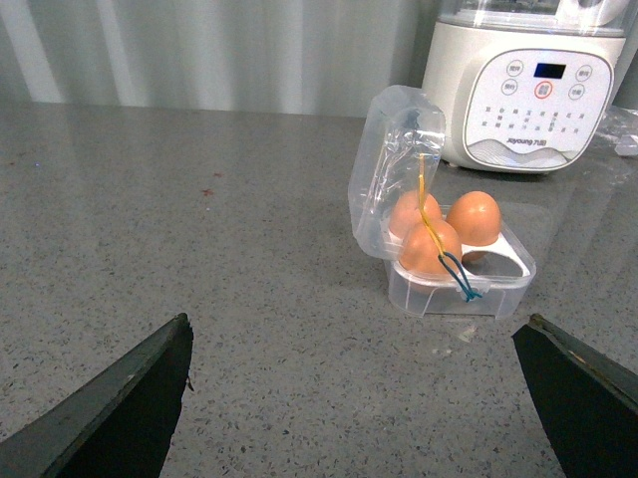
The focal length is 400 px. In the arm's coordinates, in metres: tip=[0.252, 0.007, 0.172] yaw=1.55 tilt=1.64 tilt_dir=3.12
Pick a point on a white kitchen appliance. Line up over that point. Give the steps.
White kitchen appliance: pixel (523, 90)
Spot straight below the gripper: below the picture
Gap right in the picture ≈ 0.214 m
Gap up in the picture ≈ 0.378 m
Picture right, in the arm's axes = (cos(yaw), sin(yaw)) = (cos(1.55), sin(1.55)) = (0.021, 1.000)
Picture up, in the arm's axes = (-sin(yaw), cos(yaw)) = (-1.000, 0.021)
Move = gap right × picture right + gap up × picture up = 0.214 × (0.021, 1.000) + 0.378 × (-1.000, 0.021) = (-0.374, 0.222) m
Target = tip + move = (0.252, 0.007) + (-0.374, 0.222) = (-0.122, 0.229) m
Length of the move = √((-0.374)² + 0.222²) = 0.435 m
Lined up already (within 0.02 m)? 0.435 ≥ 0.02, so no
